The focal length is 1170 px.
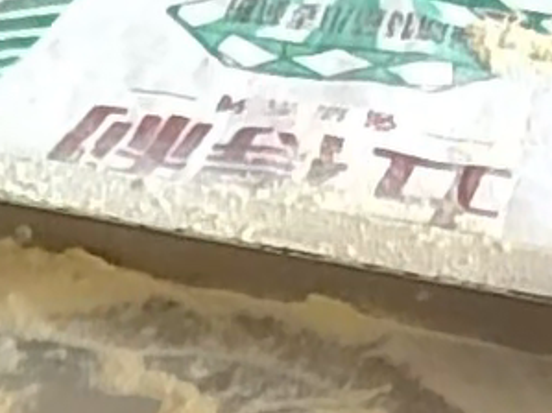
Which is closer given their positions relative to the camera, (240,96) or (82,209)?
(82,209)

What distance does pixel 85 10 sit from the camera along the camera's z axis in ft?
2.425

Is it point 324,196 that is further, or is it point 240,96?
point 240,96

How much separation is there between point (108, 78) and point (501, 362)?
282 millimetres

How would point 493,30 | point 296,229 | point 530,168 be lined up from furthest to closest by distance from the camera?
1. point 493,30
2. point 530,168
3. point 296,229

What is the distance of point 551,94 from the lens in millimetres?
662

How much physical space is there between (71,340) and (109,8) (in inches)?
10.23

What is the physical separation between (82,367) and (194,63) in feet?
0.706

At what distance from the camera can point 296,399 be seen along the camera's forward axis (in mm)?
536

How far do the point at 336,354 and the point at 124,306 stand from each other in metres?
0.109

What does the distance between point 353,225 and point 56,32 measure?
267 millimetres

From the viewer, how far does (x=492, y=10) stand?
74.2cm

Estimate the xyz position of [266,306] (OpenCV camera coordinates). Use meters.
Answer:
(-0.005, 0.049, 0.581)

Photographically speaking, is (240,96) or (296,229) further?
(240,96)

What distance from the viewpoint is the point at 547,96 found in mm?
660

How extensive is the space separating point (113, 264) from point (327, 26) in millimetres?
225

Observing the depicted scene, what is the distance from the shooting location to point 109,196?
1.835ft

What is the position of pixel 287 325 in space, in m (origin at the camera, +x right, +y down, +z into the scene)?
(0.005, 0.057, 0.573)

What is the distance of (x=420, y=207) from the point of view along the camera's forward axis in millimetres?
573

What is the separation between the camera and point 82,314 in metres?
0.579

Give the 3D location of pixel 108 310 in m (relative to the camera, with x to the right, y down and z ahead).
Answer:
(-0.082, 0.051, 0.580)

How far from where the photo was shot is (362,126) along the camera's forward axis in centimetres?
63.2

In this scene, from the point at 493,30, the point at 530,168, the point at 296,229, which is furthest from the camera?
the point at 493,30
